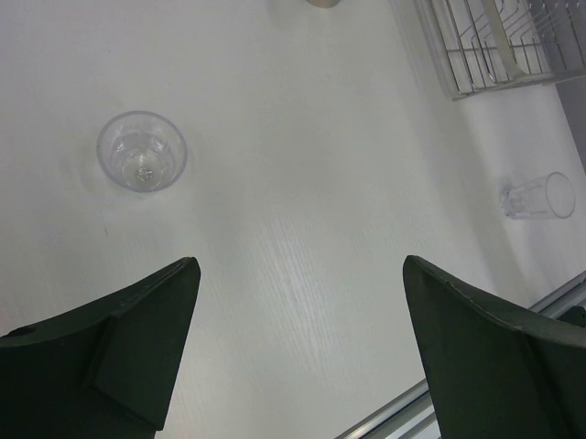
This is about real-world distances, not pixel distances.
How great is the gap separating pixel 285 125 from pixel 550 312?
1.573 ft

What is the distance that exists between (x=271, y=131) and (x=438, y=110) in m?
0.255

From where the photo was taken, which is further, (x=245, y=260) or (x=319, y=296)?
(x=319, y=296)

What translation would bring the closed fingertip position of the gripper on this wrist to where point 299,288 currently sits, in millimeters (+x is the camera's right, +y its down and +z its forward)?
(1, 53, 228)

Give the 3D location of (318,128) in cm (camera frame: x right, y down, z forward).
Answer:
(2.3, -10.6, 41.3)

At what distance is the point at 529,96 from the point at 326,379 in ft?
1.831

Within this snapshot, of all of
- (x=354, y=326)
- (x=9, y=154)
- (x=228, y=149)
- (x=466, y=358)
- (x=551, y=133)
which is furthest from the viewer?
(x=551, y=133)

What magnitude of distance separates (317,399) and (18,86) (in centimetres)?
40.1

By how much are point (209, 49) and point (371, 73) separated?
0.205m

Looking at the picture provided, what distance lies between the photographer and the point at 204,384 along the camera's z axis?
327mm

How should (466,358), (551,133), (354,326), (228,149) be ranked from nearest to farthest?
(466,358)
(228,149)
(354,326)
(551,133)

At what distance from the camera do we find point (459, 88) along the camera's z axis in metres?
0.519

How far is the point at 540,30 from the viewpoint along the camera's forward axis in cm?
62.7

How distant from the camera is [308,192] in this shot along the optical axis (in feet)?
1.302

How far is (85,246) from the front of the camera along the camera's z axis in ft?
0.999

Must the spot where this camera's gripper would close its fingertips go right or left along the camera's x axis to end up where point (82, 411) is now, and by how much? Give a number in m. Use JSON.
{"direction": "left", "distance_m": 0.045}

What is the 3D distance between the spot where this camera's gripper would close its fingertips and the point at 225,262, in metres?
0.214

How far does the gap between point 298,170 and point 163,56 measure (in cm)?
17.8

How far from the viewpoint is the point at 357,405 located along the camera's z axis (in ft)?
1.266

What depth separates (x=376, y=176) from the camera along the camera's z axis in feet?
1.435

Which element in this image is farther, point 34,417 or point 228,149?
point 228,149

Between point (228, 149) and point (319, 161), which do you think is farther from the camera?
point (319, 161)

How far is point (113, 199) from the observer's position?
31.8 cm

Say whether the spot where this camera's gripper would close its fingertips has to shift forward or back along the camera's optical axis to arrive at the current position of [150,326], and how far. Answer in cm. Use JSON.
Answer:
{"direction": "back", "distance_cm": 4.5}

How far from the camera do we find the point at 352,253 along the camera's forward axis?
409mm

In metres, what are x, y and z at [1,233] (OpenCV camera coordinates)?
(-0.237, 0.011, 0.282)

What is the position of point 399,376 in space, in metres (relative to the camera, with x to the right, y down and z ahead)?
(0.118, 0.181, 0.412)
